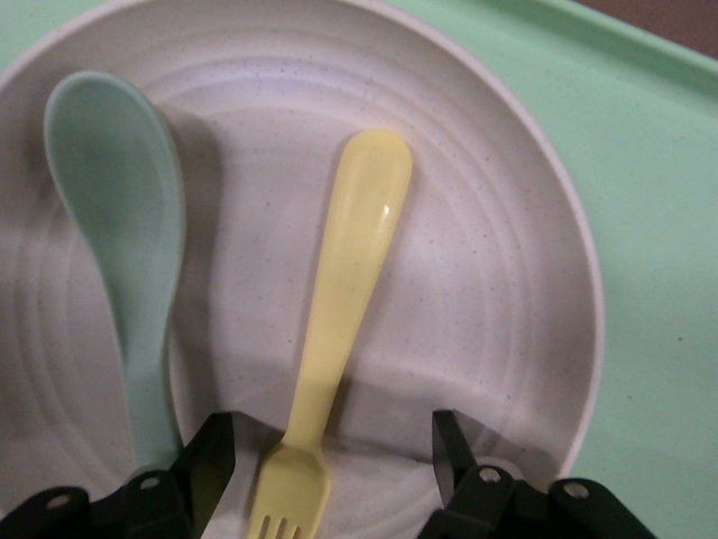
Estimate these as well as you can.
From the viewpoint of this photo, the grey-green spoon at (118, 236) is 13cm away.
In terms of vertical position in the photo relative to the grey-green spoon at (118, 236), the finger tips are further down.
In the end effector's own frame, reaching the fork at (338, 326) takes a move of 0cm to the right, 4cm up and 2cm back.
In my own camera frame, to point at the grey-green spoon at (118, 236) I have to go up.
